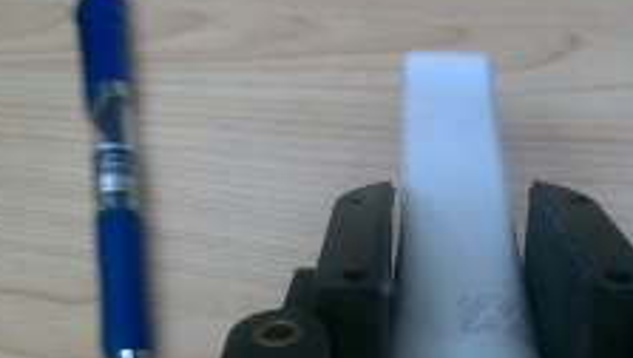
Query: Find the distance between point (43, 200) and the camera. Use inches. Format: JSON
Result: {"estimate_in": 7.5}
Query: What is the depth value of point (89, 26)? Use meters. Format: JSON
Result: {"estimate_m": 0.205}
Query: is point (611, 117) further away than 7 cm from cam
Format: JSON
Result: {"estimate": true}
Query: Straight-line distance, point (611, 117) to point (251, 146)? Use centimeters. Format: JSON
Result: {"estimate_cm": 10.1}
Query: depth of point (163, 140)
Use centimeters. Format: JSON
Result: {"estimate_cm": 19.0}
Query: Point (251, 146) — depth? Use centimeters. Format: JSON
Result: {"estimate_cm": 18.2}
